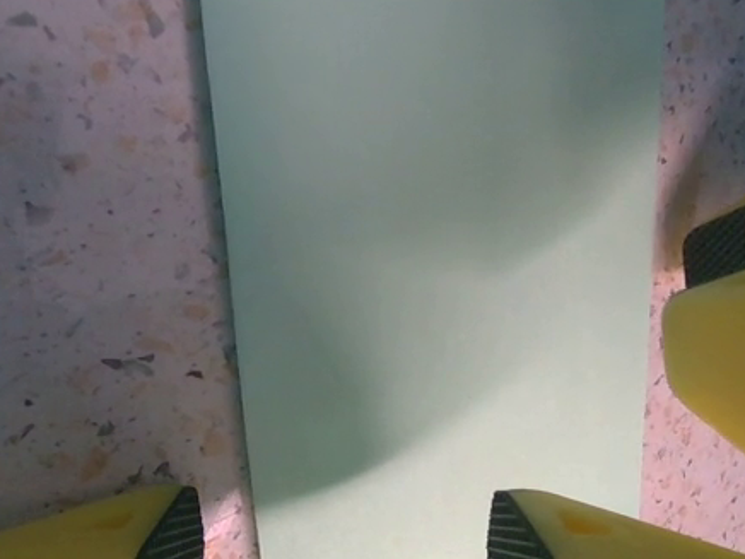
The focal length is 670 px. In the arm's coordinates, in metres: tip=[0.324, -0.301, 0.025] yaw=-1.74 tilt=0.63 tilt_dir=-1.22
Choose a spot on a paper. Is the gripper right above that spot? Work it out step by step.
Paper: at (431, 173)
Where the gripper would land: (300, 479)
Error right in the picture ≈ 0.024 m
Error up in the picture ≈ 0.048 m
Picture right, in the arm's axes = (cos(yaw), sin(yaw)) = (cos(-1.74), sin(-1.74)) = (-0.168, -0.986)
Picture up, in the arm's axes = (-sin(yaw), cos(yaw)) = (0.986, -0.168)
Move = error right × picture right + error up × picture up = 0.024 × (-0.168, -0.986) + 0.048 × (0.986, -0.168) = (0.043, -0.032) m
New position = tip + move = (0.324, -0.301) + (0.043, -0.032) = (0.367, -0.333) m
Distance to move = √(0.043² + (-0.032)²) = 0.054 m
Lined up (within 0.02 m)? 0.054 ≥ 0.02, so no
